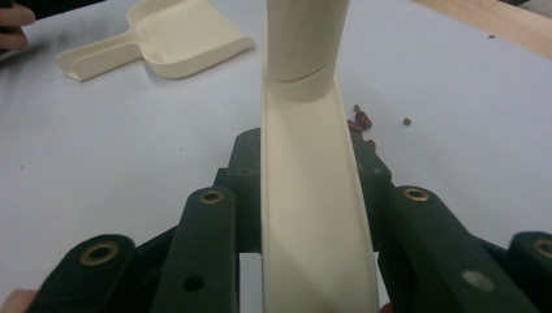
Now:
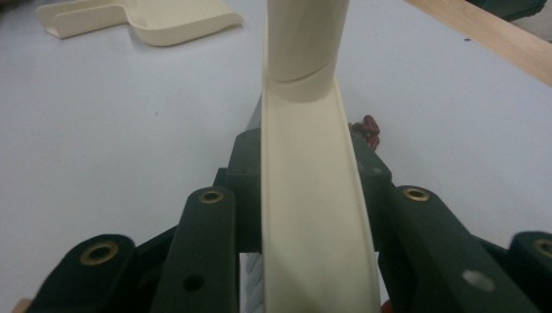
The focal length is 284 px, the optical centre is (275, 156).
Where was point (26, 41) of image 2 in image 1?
[49, 87]
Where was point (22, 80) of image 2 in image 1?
[49, 126]
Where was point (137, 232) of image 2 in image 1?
hidden
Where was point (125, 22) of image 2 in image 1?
[141, 58]
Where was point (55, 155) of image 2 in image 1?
[85, 201]
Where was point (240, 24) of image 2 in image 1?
[253, 47]
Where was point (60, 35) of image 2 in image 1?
[80, 78]
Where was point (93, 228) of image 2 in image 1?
hidden
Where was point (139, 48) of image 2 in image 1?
[156, 83]
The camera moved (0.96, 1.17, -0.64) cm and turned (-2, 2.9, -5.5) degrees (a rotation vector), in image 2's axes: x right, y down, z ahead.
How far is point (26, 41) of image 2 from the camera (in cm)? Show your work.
In image 1: (49, 87)
Lens distortion: small
Corrected for the turn = (49, 87) rotated by (2, -2.9, 5.5) degrees = (31, 50)
Disparity in y = 50 - 41 = 9 px, too small to triangulate
Depth ~ 28.6 cm
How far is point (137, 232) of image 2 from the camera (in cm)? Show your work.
In image 1: hidden, so can't triangulate
Depth ~ 15.7 cm
